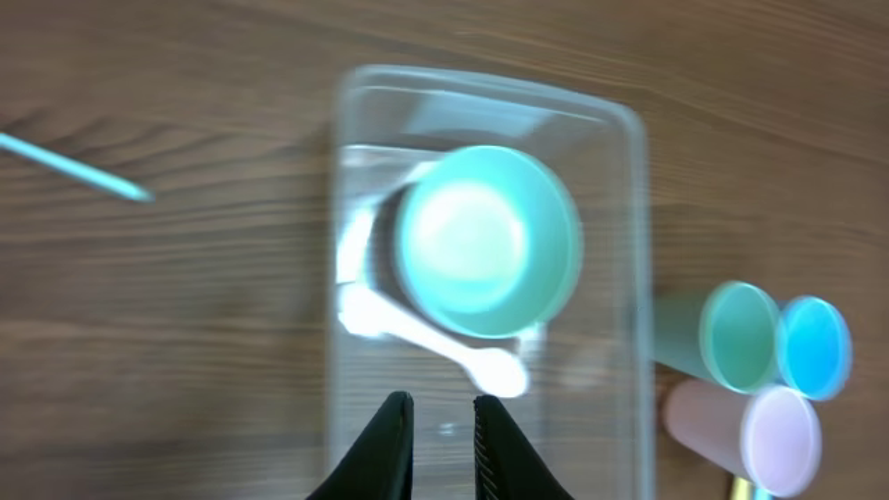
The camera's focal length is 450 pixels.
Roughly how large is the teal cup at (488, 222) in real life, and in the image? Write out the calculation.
Physical span: about 11.9 cm
Endpoints: (488, 146), (488, 338)
Span in pixels = 338 - 146 = 192 px
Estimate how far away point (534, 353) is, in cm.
35.6
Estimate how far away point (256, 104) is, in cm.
29.7
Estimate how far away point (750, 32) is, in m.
0.462
